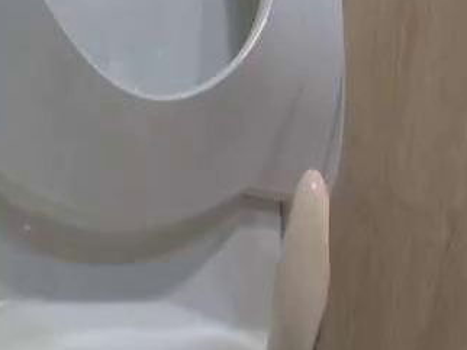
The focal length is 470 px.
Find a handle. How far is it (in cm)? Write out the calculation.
Pixel: (300, 285)
Endpoints: (272, 305), (324, 312)
Size in the image = sqrt((324 - 272)^2 + (312 - 305)^2) = 52 px
True size: about 2.1 cm
Distance from the camera = focal length * true size / size in the image = 470 * 2.1 / 52 = 19.0 cm
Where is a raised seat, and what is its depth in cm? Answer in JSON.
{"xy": [89, 169], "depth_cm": 28.4}
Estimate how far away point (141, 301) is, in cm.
34.5
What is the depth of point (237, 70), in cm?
33.7
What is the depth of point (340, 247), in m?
0.808
